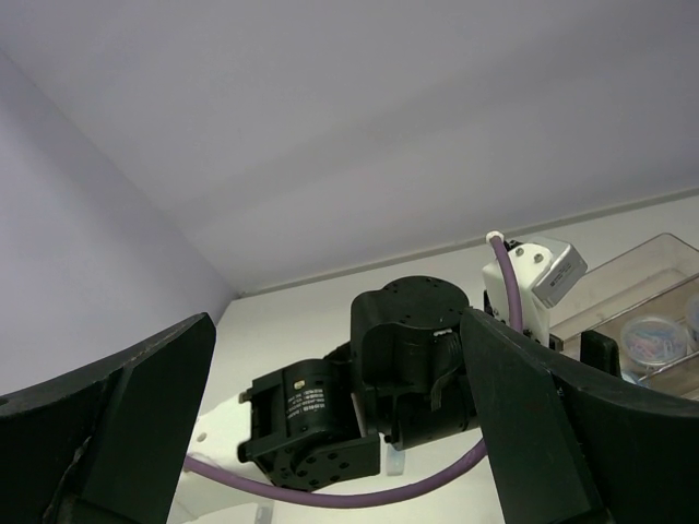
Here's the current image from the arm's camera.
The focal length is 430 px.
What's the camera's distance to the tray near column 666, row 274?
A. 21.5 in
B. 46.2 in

A

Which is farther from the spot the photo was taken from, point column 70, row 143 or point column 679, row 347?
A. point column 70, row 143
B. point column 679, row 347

A

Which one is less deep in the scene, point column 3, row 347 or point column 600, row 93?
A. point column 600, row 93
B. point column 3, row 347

A

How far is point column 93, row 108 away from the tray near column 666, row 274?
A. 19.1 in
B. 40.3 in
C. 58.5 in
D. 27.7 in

B

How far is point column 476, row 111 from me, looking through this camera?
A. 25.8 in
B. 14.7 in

A

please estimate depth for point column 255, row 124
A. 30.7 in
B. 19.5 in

A

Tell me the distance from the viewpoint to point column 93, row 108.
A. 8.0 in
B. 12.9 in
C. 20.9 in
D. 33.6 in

D

